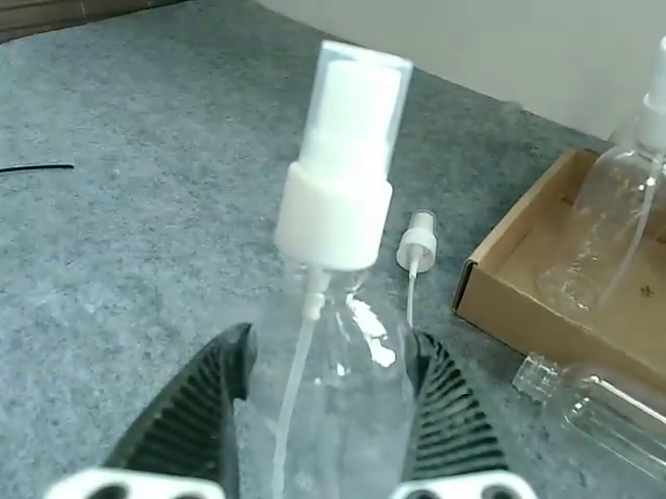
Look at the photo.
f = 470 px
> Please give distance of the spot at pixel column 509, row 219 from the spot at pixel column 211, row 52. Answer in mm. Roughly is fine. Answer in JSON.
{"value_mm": 400}
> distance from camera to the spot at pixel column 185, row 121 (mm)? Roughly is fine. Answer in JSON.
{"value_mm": 405}
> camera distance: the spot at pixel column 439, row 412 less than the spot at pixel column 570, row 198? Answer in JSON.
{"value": true}
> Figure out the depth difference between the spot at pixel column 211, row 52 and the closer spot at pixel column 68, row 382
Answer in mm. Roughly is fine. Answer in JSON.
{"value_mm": 291}
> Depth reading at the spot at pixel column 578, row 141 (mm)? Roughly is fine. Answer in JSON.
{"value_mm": 409}
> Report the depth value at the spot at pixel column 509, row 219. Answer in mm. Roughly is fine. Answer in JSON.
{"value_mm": 261}
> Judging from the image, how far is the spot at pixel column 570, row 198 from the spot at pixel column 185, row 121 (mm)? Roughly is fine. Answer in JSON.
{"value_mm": 314}
